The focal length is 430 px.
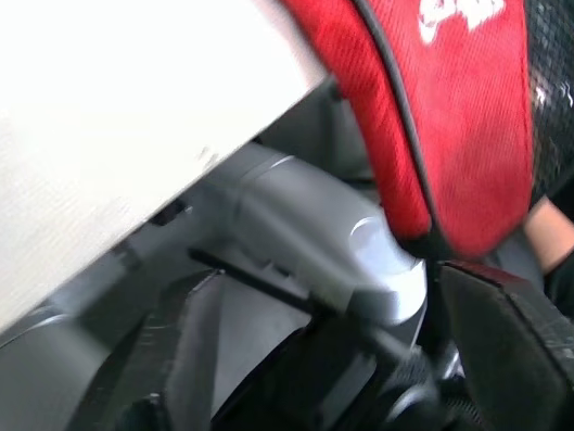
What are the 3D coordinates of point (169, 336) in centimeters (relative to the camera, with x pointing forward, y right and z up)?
(7.2, -2.0, -2.1)

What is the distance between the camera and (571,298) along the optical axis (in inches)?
23.16

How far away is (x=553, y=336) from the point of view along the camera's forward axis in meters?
0.068

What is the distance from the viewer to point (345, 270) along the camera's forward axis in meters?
0.317

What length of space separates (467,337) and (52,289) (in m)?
0.083

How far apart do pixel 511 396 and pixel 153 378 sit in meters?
0.060

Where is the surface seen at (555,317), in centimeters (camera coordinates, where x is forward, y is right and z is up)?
(7.2, 4.6, -1.8)

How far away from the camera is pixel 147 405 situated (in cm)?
5.9

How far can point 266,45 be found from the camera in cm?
11.4

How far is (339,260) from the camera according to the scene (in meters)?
0.324

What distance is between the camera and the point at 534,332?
69 millimetres

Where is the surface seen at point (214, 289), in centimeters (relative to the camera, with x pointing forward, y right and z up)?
(9.9, -1.7, -1.7)

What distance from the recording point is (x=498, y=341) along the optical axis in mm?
77

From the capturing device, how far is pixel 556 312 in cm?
7.4
